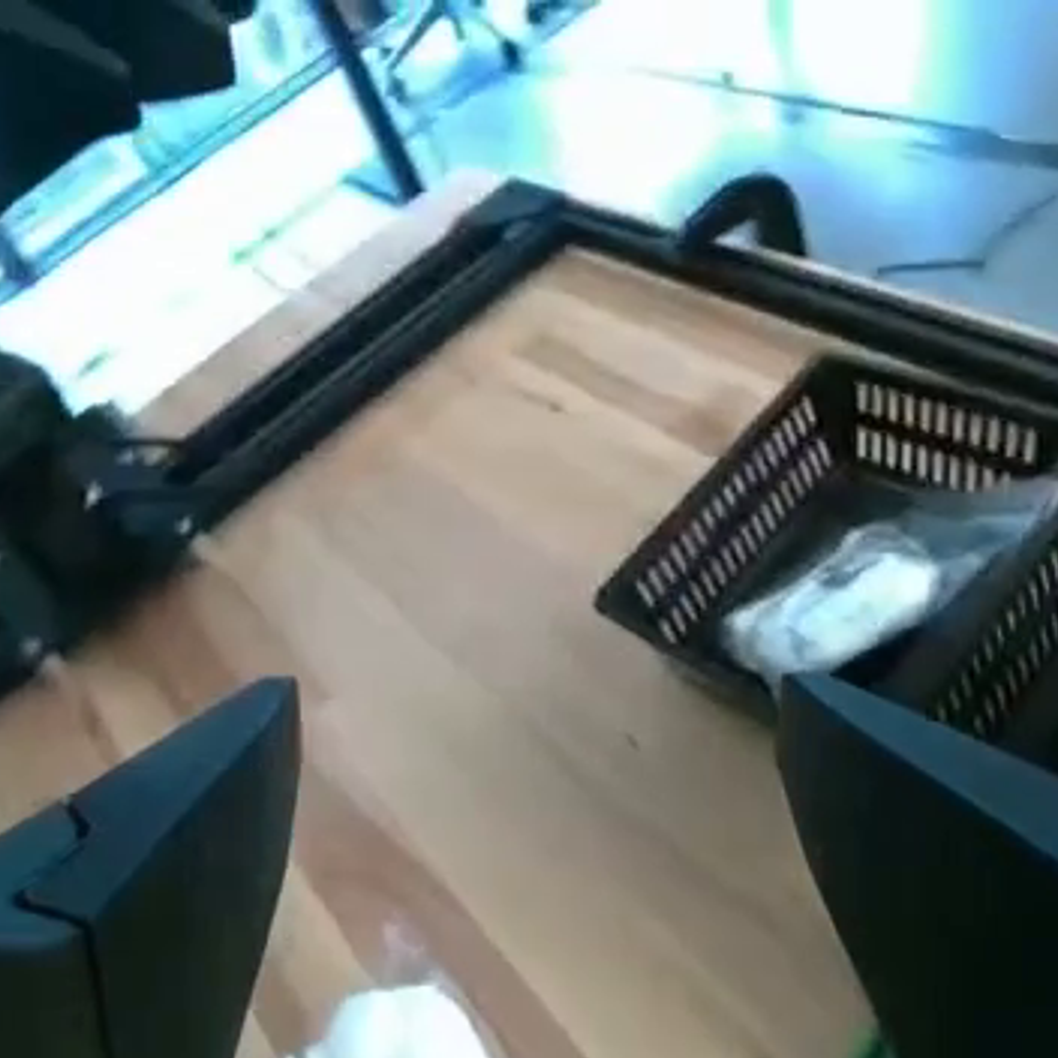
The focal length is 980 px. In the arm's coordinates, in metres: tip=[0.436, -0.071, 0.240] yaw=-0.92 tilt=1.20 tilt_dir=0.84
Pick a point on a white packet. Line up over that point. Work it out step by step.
White packet: at (840, 605)
Going straight down, the gripper lands: below the image
Gap right in the image ≈ 0.039 m
Gap up in the image ≈ 0.159 m
Image right, in the arm's axes = (cos(yaw), sin(yaw)) = (cos(-0.92), sin(-0.92)) = (0.606, -0.796)
Image up, in the arm's axes = (-sin(yaw), cos(yaw)) = (0.796, 0.606)
Move = gap right × image right + gap up × image up = 0.039 × (0.606, -0.796) + 0.159 × (0.796, 0.606) = (0.150, 0.065) m
New position = tip + move = (0.436, -0.071) + (0.150, 0.065) = (0.586, -0.006) m
Length of the move = √(0.150² + 0.065²) = 0.163 m
Already lined up (within 0.02 m)? 0.163 ≥ 0.02, so no
